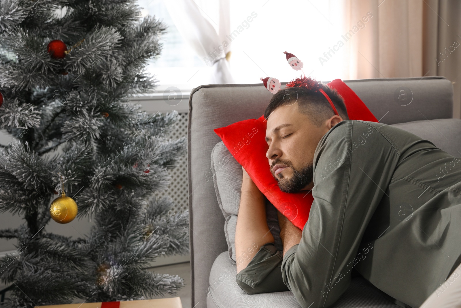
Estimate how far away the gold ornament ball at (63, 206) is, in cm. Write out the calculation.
Edge pixels: (73, 199), (53, 220)
Physical size ≈ 9.1 cm
Apparent size = √((73 − 53)² + (220 − 199)²) = 29 px
Focal length ≈ 350 px
Distance = focal length × physical size / apparent size = 350 × 9.1 / 29 = 109.8 cm
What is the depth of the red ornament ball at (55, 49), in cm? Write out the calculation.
Edge pixels: (47, 49), (67, 49)
Physical size ≈ 6.6 cm
Apparent size = 67 − 47 = 20 px
Distance = focal length × physical size / apparent size = 350 × 6.6 / 20 = 115.5 cm
